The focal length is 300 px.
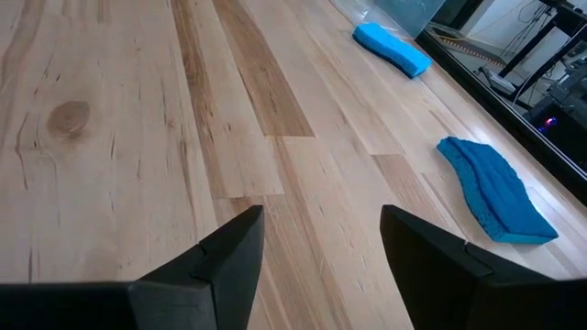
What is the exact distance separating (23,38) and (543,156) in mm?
516

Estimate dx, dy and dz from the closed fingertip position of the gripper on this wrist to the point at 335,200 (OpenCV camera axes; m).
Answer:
(0.013, 0.004, 0.082)

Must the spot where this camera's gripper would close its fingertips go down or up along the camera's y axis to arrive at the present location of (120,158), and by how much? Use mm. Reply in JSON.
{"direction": "up", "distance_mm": 22}

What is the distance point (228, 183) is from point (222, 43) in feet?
0.532

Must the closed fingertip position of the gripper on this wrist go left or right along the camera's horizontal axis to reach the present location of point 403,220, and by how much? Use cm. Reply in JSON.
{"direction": "right", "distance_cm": 2.1}

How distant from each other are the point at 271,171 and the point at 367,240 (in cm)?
7.2

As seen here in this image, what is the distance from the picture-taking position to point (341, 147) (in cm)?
23.3

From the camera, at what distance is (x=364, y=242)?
176 mm

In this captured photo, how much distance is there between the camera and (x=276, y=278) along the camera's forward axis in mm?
141

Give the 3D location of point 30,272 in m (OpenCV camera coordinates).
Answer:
(-0.099, 0.039, 0.107)

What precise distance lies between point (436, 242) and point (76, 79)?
211mm

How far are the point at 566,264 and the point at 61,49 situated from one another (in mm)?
406

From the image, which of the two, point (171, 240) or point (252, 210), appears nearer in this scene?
point (252, 210)

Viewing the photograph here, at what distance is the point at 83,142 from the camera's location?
15.1cm

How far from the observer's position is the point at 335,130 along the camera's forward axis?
0.244m

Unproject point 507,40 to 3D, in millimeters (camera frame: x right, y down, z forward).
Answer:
(2871, -1719, 4040)

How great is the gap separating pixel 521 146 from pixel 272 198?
1.221ft

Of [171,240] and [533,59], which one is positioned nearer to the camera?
[171,240]

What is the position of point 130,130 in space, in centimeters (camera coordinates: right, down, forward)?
(-9.6, -2.0, 16.7)

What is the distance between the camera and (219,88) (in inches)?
8.83

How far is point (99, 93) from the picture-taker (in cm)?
17.7

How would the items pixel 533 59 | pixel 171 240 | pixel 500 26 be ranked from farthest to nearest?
pixel 500 26, pixel 533 59, pixel 171 240

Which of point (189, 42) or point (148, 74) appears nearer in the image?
point (148, 74)

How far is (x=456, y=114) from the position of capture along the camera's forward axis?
1.210 feet

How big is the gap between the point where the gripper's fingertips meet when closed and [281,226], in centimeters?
5.8

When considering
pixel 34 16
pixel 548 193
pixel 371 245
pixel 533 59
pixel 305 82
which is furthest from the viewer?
pixel 533 59

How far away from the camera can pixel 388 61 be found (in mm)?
402
